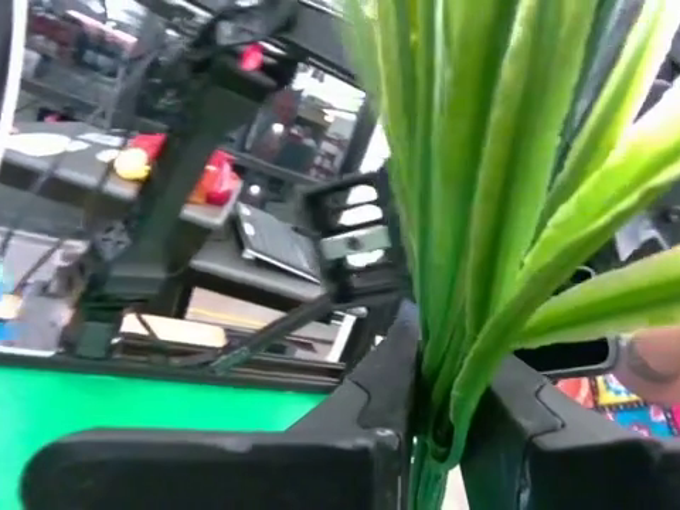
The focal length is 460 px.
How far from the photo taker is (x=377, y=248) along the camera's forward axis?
8.06 inches

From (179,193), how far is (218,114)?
9.7 cm

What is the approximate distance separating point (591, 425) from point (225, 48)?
430 mm

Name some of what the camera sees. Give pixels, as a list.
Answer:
- leafy green flower stalk (492, 213)

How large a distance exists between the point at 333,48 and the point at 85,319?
1.314ft

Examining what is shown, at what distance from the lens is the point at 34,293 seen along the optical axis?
1.991ft

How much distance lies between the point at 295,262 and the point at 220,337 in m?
0.30

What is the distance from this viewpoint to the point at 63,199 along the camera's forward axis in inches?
31.32

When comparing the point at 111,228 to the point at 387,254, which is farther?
the point at 111,228

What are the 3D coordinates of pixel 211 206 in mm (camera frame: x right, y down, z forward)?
(-252, -97, 939)

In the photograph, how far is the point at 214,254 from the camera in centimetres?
92.0

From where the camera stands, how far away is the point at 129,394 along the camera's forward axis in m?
0.53

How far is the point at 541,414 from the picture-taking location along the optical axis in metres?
0.06

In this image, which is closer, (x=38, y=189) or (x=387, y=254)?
(x=387, y=254)

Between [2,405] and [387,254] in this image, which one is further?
[2,405]

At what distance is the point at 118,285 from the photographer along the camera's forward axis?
52.8cm

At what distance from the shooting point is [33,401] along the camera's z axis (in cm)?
46.5

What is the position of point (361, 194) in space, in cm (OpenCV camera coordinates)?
(1.0, -2.6, 20.1)
